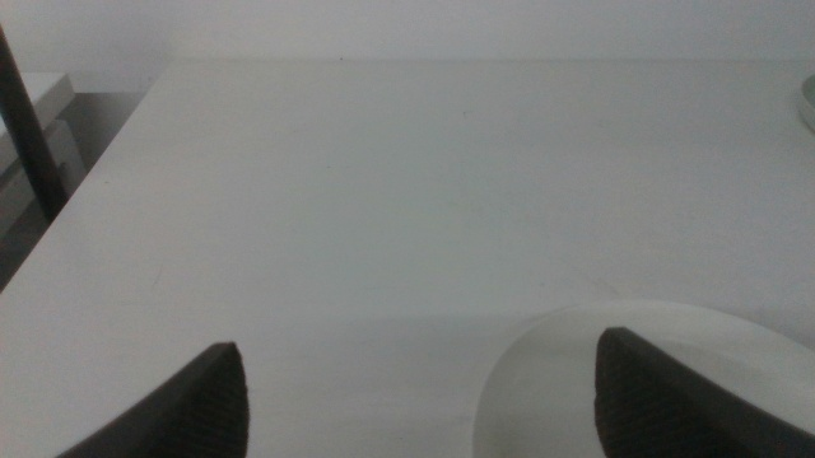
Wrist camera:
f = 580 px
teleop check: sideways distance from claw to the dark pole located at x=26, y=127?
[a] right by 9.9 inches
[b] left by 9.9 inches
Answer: b
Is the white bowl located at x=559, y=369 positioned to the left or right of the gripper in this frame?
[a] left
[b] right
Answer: b
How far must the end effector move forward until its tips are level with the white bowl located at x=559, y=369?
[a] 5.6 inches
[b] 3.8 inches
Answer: a
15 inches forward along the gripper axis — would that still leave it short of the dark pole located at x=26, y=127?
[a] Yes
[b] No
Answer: b
